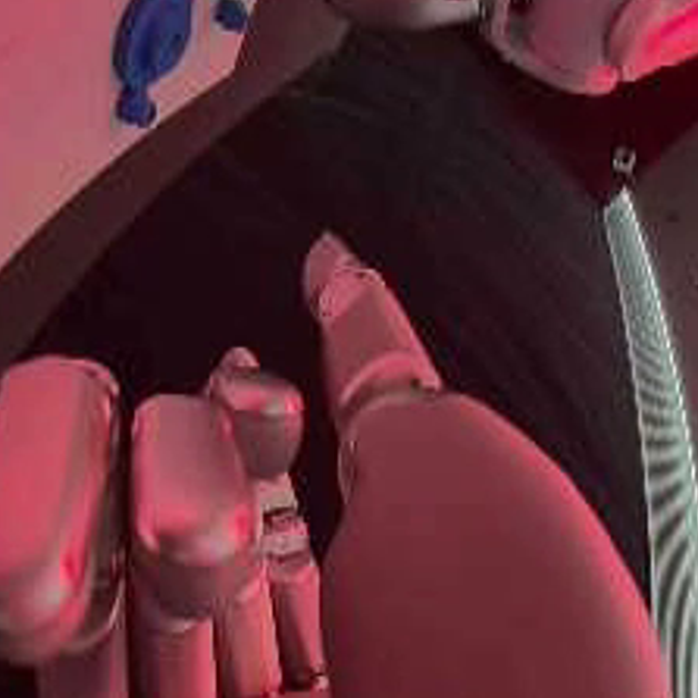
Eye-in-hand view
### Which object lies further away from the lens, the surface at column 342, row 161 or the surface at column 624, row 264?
the surface at column 624, row 264

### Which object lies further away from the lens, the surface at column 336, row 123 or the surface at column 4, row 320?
the surface at column 336, row 123

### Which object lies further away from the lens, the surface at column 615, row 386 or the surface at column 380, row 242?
the surface at column 615, row 386

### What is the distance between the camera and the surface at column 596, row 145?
7.8 feet

